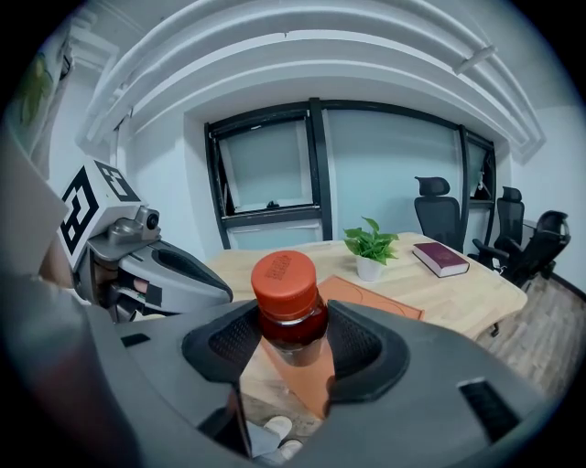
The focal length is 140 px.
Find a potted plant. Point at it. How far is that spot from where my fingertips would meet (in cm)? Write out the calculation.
Where the fingertips would meet: at (286, 298), depth: about 10.7 cm
Potted plant: at (371, 248), depth: about 42.4 cm
Ahead = object depth - fingertip depth = 42.4 - 10.7 = 31.7 cm
Right of the fingertips: about 25.9 cm
Down from the fingertips: about -0.5 cm
Total distance = sqrt(ahead^2 + right^2 + down^2) = sqrt(31.7^2 + 25.9^2 + (-0.5)^2) = 40.9 cm
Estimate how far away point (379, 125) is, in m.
0.90
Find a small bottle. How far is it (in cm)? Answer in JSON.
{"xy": [294, 313], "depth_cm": 7.3}
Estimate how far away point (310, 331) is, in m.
0.09
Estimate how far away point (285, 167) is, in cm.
117.3
